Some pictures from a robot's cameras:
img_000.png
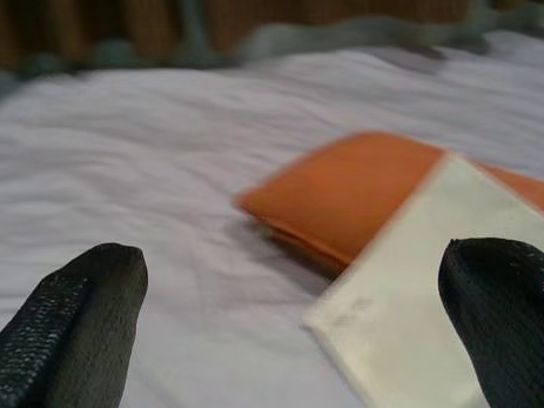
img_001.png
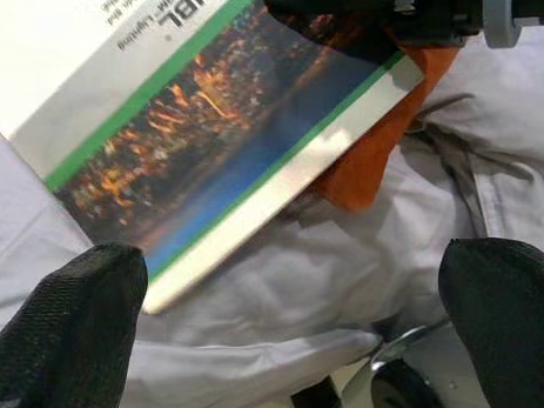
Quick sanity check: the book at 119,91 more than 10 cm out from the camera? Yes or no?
yes
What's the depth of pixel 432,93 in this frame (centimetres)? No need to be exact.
Pixel 432,93 appears at a camera distance of 34 cm.
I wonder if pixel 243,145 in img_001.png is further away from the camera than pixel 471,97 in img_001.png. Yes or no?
no
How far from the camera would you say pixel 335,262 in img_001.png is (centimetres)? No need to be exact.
Looking through the camera, pixel 335,262 in img_001.png is about 34 cm away.
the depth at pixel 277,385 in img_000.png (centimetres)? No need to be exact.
The depth of pixel 277,385 in img_000.png is 39 cm.
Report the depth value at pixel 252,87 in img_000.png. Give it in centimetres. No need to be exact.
Looking through the camera, pixel 252,87 in img_000.png is about 87 cm away.
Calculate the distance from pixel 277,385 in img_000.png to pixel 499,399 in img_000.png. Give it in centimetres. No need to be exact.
The straight-line distance between pixel 277,385 in img_000.png and pixel 499,399 in img_000.png is 33 cm.
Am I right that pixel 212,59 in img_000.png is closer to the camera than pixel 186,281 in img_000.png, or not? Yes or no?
no
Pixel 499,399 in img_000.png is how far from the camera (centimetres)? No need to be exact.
The camera sees pixel 499,399 in img_000.png at a depth of 8 cm.
